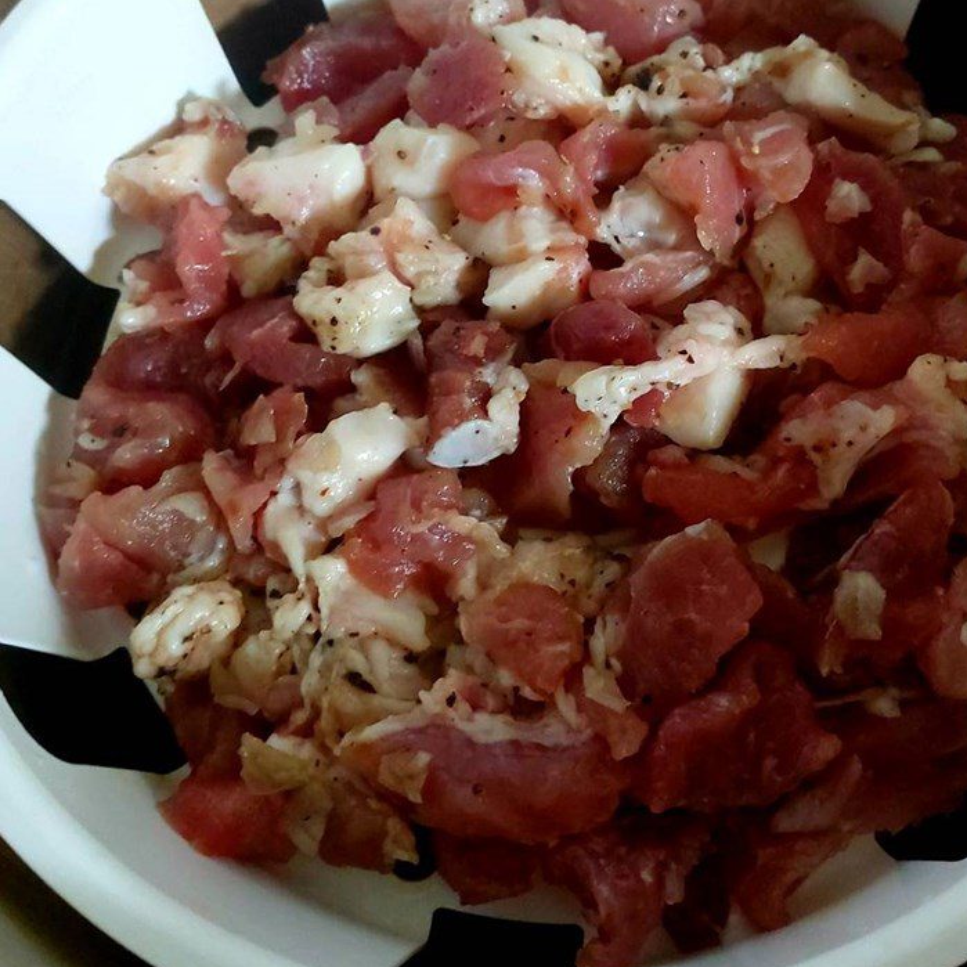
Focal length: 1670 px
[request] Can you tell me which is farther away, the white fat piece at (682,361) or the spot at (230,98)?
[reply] spot at (230,98)
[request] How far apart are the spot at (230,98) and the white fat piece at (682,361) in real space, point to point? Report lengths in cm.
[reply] 13.9
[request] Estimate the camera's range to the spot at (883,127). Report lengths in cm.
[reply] 36.8
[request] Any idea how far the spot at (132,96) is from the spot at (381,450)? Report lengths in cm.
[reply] 10.9
